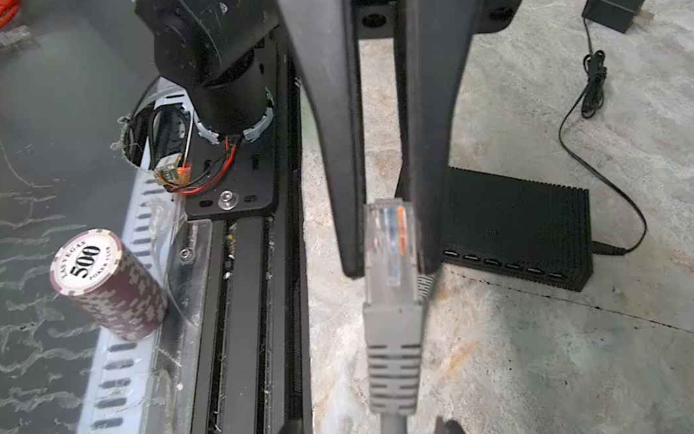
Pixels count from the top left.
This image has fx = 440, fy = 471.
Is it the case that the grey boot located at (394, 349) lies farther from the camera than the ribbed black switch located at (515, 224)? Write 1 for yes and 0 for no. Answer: 0
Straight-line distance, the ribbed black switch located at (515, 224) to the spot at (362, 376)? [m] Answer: 0.143
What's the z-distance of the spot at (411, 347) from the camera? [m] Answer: 0.097
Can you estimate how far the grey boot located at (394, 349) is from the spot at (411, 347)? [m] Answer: 0.004
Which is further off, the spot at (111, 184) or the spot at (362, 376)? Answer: spot at (111, 184)
